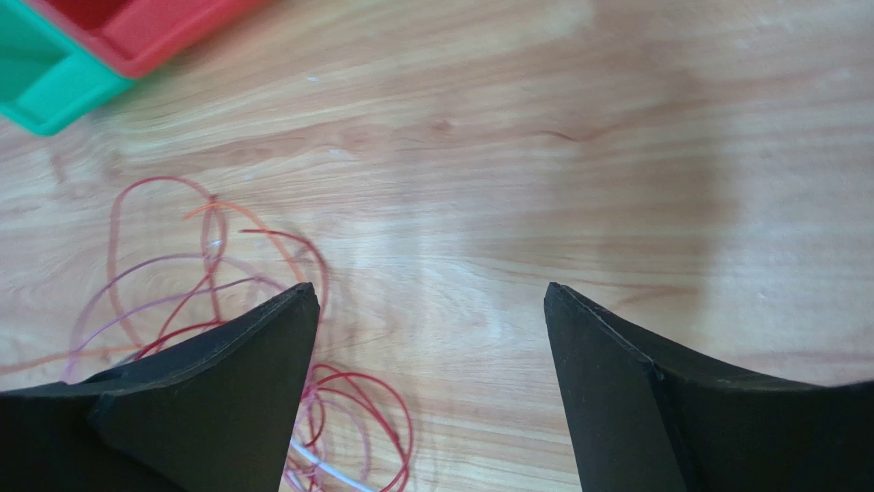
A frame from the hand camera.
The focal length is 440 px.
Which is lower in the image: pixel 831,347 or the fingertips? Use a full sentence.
Pixel 831,347 is lower in the image.
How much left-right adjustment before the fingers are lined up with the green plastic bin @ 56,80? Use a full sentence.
To line the gripper up with the green plastic bin @ 56,80, it needs to move 23.4 centimeters to the left.
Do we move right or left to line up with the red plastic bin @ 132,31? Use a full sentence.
To grasp the red plastic bin @ 132,31, the jaws have to slide left.
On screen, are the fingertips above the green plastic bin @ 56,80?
No.
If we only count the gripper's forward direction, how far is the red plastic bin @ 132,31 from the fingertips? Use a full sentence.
The remaining forward travel before the fingers are even with the red plastic bin @ 132,31 is 15.4 centimeters.
